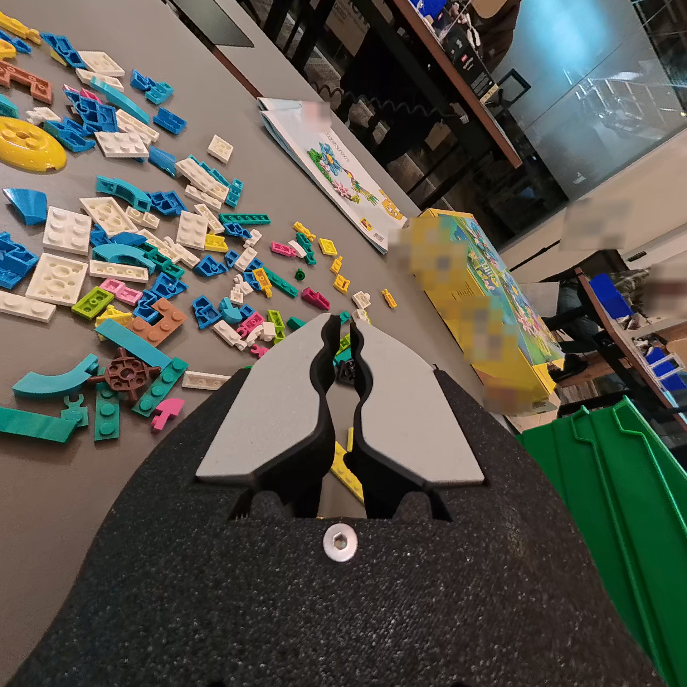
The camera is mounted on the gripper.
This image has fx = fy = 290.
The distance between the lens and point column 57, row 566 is ten centimetres.
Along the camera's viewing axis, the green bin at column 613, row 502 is eighteen centimetres out.
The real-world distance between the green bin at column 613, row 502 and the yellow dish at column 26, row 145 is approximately thirty-eight centimetres.
